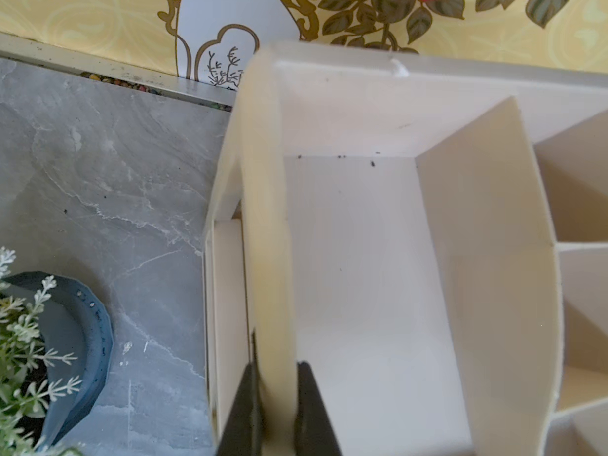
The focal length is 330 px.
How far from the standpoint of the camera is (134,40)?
32.7 cm

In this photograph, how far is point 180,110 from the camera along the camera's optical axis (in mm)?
360

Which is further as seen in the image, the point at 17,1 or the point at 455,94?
the point at 17,1

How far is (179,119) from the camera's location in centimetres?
35.7

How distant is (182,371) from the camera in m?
0.318

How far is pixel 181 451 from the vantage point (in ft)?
1.010

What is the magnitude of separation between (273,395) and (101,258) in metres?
0.295

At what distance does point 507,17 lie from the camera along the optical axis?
0.294 m

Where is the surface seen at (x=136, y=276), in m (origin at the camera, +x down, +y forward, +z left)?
(0.044, 0.316, 0.165)

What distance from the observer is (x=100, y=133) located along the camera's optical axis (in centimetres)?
32.4

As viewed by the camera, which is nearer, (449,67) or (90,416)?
(449,67)

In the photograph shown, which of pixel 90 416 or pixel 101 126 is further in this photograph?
pixel 101 126

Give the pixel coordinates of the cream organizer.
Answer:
[359, 266]

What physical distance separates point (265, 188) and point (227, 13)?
0.920 feet

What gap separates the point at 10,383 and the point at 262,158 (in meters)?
0.176

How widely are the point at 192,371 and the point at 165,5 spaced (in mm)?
329

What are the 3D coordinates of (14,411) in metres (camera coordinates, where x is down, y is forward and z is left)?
(0.082, 0.154, 0.139)

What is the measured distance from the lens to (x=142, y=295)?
0.315 meters
